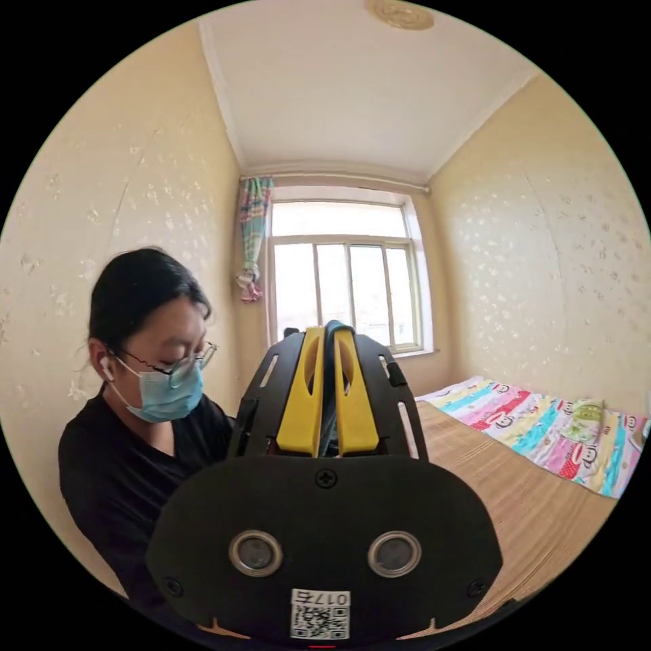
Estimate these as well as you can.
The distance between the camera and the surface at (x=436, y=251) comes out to six feet.
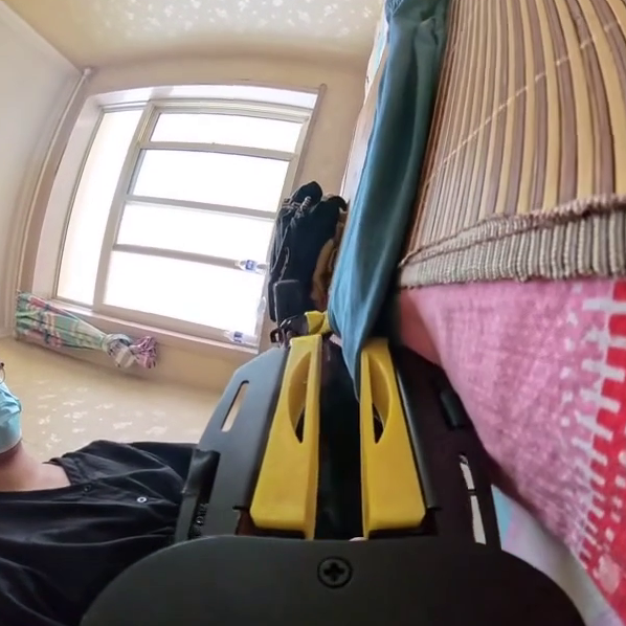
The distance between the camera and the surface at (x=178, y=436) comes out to four feet.
